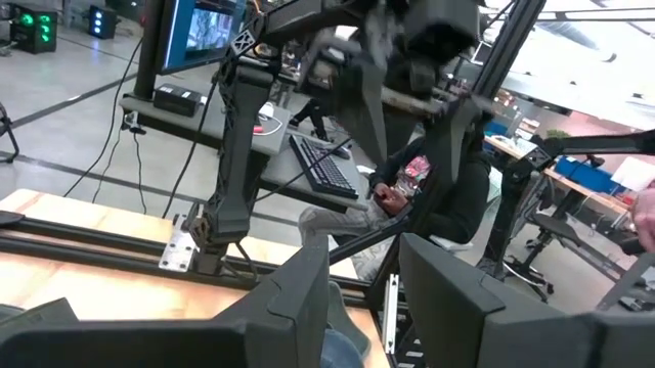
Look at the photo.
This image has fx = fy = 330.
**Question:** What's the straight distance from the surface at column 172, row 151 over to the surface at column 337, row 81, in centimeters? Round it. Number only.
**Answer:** 312

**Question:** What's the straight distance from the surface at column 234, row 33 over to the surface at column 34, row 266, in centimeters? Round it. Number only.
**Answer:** 117

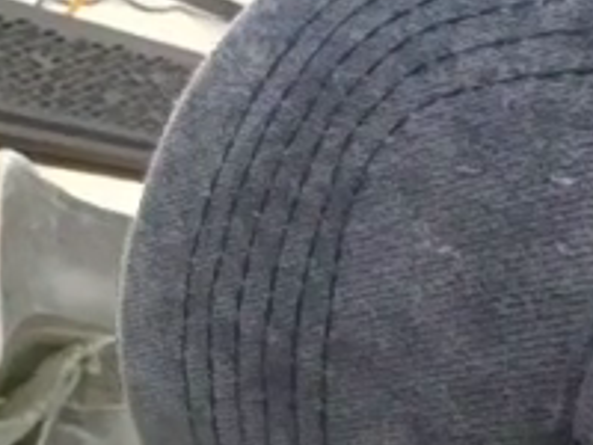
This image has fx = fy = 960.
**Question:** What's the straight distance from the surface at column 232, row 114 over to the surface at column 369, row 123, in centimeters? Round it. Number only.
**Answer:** 2

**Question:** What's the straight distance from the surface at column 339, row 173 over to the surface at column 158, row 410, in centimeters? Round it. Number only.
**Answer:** 4

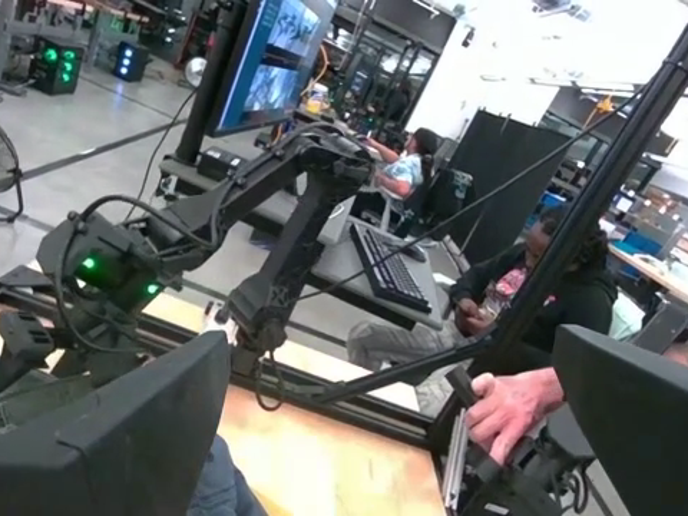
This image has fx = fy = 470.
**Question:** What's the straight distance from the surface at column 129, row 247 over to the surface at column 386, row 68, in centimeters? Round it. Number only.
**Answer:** 537

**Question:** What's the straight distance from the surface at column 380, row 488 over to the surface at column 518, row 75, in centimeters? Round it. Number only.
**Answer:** 547

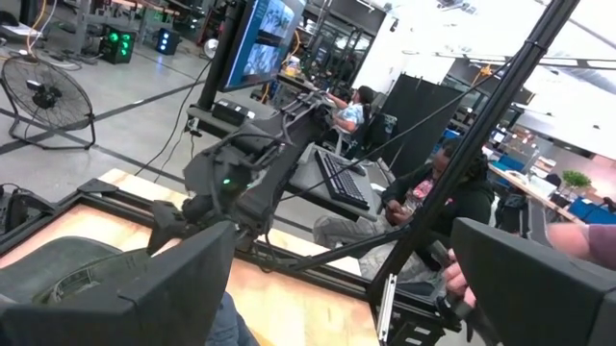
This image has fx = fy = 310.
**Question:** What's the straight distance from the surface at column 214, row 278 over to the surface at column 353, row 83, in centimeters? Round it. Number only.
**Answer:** 575

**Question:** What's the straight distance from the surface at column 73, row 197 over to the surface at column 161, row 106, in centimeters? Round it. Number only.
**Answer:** 372

